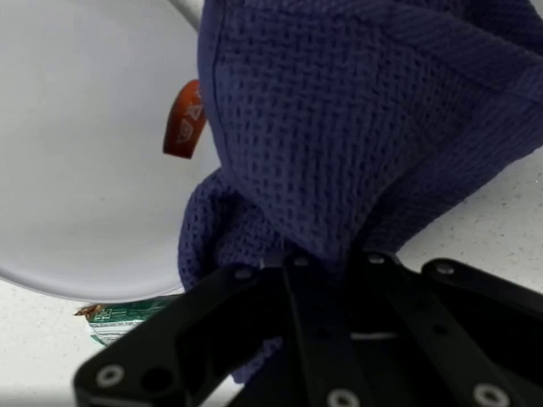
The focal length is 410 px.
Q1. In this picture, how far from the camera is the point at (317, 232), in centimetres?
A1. ~12.7 centimetres

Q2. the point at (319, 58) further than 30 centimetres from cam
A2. nope

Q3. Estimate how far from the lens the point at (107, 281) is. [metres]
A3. ~0.329 metres

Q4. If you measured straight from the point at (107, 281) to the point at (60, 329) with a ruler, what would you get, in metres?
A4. ~0.106 metres

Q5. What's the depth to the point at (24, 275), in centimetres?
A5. ~32.6 centimetres

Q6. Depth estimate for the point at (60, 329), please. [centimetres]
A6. ~38.6 centimetres

